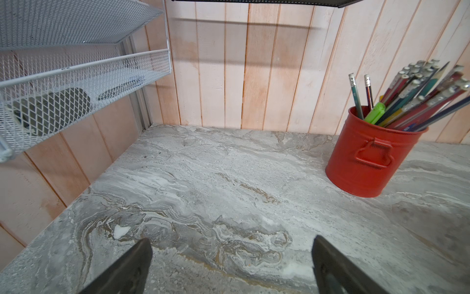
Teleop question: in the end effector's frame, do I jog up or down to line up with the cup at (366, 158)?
down

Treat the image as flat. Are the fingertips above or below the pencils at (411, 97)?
below

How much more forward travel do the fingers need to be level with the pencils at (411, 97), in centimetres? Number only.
13.0

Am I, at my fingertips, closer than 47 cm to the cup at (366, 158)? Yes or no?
yes

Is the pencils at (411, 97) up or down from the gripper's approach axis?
up

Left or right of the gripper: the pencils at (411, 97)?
right

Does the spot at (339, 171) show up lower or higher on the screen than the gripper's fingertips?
higher

